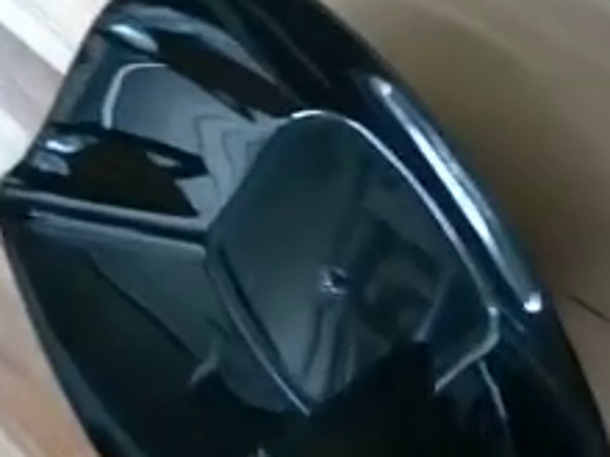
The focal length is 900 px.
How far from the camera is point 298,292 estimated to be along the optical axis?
0.364 feet

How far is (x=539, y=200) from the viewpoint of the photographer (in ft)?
0.38

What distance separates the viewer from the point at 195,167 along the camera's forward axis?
0.12 metres

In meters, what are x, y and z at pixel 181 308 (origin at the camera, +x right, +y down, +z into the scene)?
(-0.015, 0.010, 0.121)

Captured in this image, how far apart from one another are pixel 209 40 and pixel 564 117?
44 millimetres

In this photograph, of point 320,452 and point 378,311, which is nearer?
point 320,452

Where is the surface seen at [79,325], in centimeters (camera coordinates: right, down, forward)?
(-3.0, 1.3, 13.1)

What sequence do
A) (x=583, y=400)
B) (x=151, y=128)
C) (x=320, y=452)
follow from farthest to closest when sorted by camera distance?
(x=151, y=128), (x=583, y=400), (x=320, y=452)

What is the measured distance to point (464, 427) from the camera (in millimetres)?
101

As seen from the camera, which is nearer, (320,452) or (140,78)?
(320,452)

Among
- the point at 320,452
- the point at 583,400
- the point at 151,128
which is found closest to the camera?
the point at 320,452

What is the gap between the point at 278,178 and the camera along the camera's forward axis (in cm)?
10.9

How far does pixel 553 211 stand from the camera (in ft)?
0.37

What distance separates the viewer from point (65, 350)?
13.3 centimetres

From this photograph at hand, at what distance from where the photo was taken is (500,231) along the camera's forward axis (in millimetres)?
95

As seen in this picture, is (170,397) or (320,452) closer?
(320,452)

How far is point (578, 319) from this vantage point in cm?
11.3

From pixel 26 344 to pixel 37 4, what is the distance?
0.241 feet

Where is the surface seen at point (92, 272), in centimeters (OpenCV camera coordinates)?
(-2.7, 0.6, 12.8)

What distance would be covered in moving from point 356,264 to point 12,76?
0.12 meters

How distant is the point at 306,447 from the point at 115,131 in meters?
0.06

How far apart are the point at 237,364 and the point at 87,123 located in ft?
0.12
